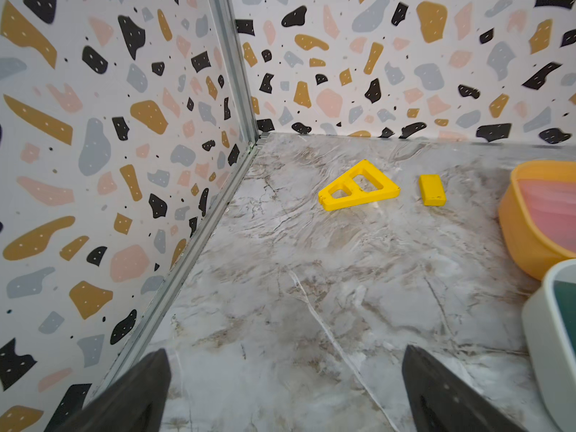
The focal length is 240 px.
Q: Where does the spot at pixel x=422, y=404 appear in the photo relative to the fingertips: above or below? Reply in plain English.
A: The spot at pixel x=422, y=404 appears below the fingertips in the photo.
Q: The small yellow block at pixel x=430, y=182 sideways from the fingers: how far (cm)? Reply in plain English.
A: Roughly 24.0 cm right for the small yellow block at pixel x=430, y=182.
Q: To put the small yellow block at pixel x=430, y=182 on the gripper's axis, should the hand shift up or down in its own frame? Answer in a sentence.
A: In the gripper frame, the vertical direction toward the small yellow block at pixel x=430, y=182 is down.
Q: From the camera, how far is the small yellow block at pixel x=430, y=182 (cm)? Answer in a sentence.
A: The depth is 40.3 cm.
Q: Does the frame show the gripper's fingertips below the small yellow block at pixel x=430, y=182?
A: Yes.
